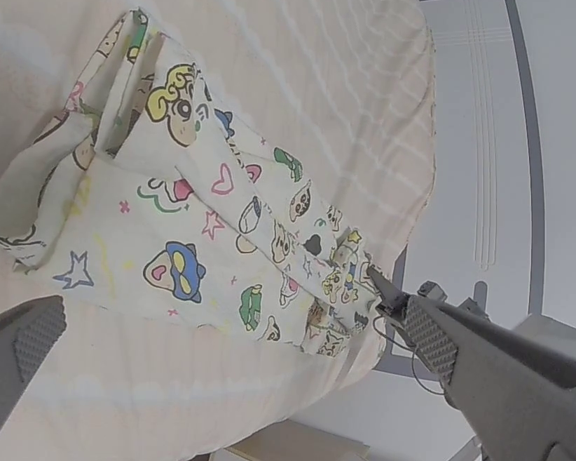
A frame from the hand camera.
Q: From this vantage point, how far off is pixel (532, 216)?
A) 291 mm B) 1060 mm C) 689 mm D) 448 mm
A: B
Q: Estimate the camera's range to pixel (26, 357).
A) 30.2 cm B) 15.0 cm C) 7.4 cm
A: C
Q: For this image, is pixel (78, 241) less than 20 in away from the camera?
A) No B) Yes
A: B
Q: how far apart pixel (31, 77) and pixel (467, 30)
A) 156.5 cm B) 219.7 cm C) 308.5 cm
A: A
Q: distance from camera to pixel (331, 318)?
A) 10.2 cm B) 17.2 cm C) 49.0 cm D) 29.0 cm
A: C
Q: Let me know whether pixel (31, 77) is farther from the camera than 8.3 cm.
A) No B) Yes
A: B
